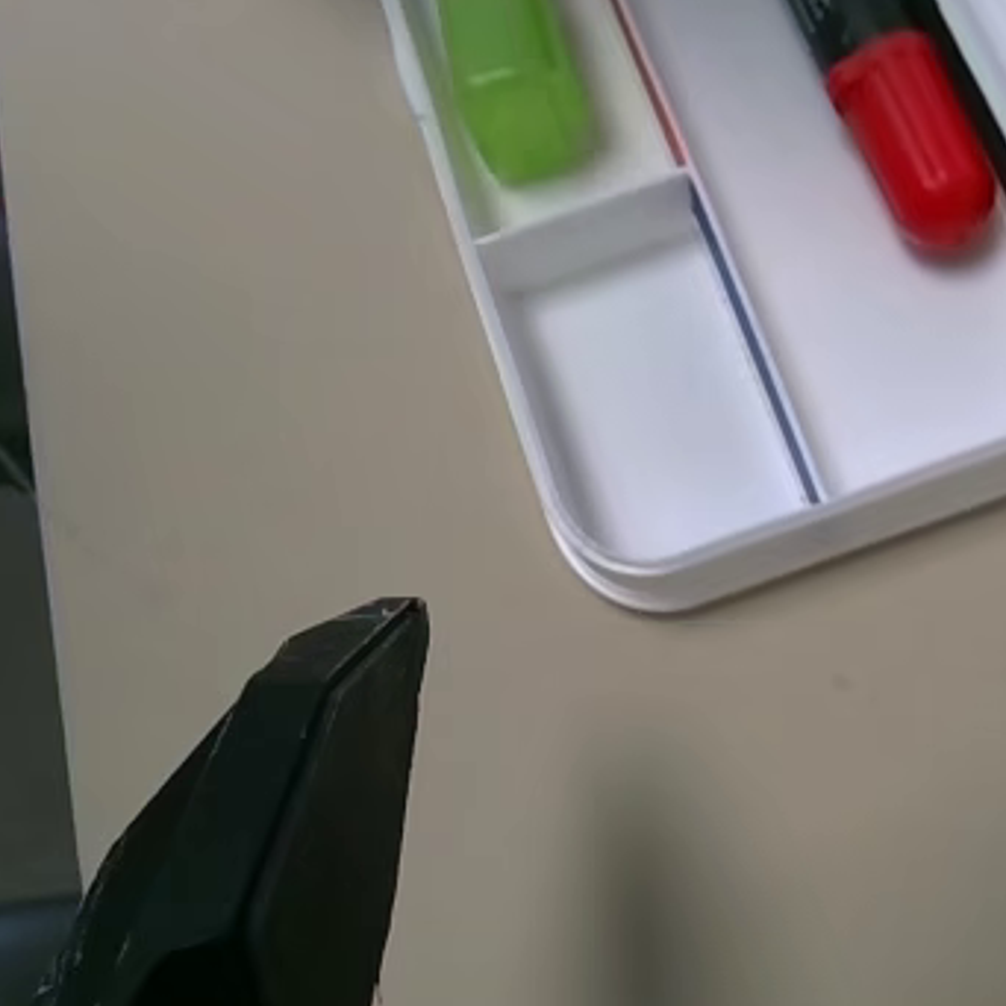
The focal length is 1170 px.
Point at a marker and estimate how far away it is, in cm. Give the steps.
Pixel: (886, 80)
Edge pixels: (823, 67), (919, 23)
Size in the image = √((919 - 823)² + (67 - 23)²) = 106 px
True size ≈ 1.6 cm
Distance = focal length × true size / size in the image = 1170 × 1.6 / 106 = 17.7 cm
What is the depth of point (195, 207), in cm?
20.4
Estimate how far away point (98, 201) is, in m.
0.207
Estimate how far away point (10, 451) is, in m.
0.382
